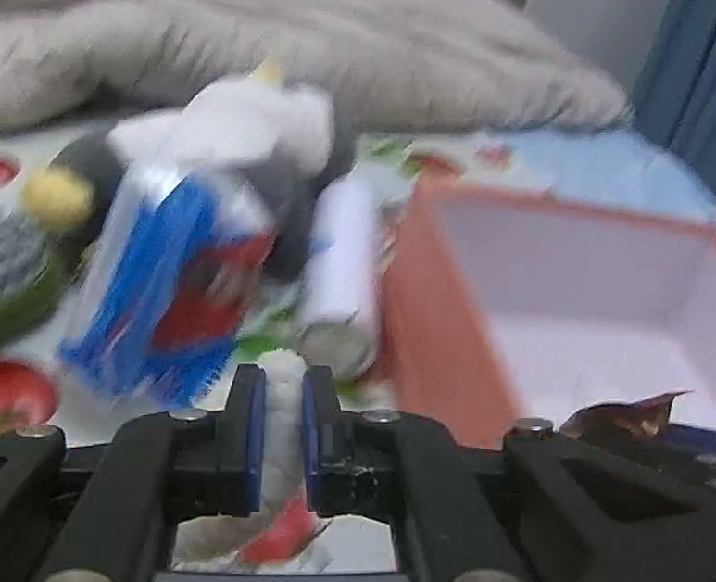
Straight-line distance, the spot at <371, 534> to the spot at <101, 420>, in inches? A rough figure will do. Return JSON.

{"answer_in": 7}

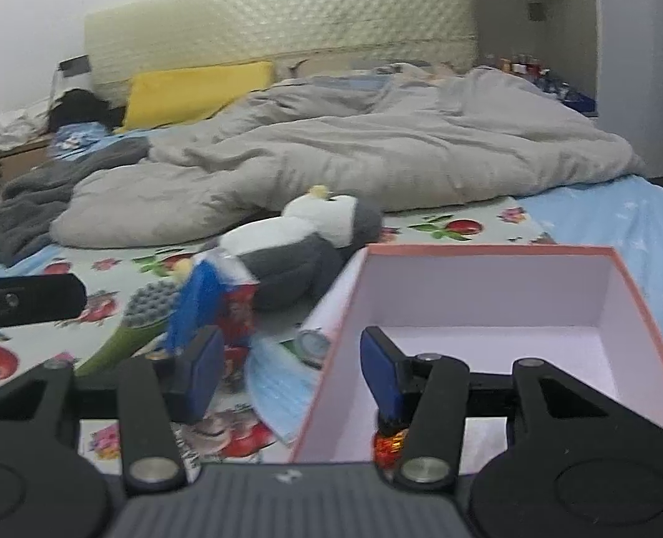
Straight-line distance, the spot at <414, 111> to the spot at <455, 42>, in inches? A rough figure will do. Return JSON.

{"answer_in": 42}

